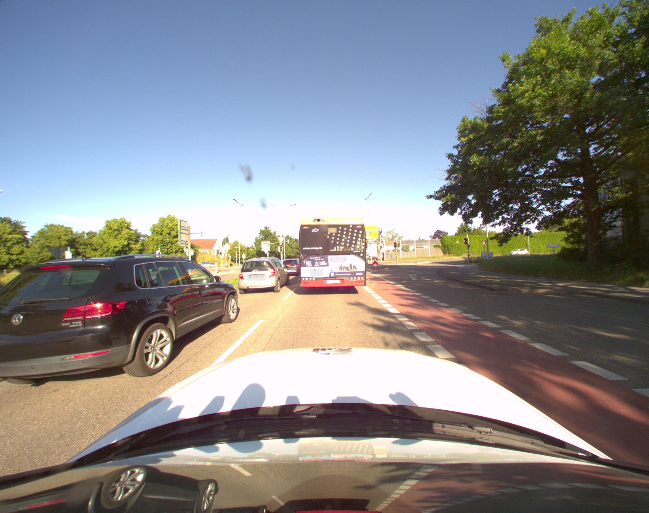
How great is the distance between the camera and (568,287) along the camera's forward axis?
9.11 metres

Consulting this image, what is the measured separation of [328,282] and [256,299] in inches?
109

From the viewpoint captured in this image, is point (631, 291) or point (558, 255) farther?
point (558, 255)

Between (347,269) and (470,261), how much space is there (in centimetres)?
2671

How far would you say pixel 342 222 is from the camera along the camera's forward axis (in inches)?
363

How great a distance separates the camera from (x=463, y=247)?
6405 centimetres

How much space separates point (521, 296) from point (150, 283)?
10.7 metres

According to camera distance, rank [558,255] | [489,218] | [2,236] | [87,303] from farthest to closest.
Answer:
[2,236]
[489,218]
[558,255]
[87,303]

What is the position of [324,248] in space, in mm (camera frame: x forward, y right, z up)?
(9177, -186, 235)

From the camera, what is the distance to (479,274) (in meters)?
15.0

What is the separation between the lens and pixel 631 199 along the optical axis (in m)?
13.7

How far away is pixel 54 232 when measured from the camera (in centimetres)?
5394

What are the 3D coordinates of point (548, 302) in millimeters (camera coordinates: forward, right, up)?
(7488, 6755, -1442)

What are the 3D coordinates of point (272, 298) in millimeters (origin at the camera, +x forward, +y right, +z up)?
(9168, -2142, -1615)

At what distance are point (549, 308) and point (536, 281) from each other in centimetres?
524

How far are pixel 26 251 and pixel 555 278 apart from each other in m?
92.3

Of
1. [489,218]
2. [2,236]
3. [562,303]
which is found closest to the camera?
[562,303]

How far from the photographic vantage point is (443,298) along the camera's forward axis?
853 centimetres

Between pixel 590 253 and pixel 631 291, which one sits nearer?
pixel 631 291

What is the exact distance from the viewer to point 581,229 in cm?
1402

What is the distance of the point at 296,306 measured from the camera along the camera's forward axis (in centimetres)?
756

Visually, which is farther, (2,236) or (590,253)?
(2,236)

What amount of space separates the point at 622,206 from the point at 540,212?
4.58 meters
